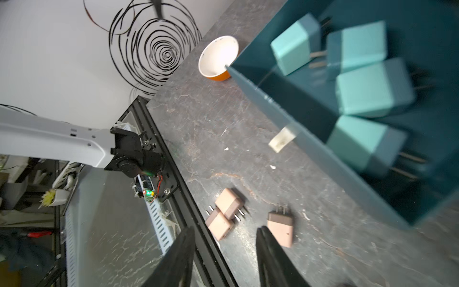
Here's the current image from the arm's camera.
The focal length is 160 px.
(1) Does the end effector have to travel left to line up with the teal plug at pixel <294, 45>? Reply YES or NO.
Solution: NO.
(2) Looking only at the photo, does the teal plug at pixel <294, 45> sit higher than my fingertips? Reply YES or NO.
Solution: YES.
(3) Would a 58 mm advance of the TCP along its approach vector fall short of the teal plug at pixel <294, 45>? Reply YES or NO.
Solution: YES.
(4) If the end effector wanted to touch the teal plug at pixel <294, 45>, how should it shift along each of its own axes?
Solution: Right: 72 mm, up: 98 mm, forward: 134 mm.
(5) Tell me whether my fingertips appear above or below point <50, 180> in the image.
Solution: Below.
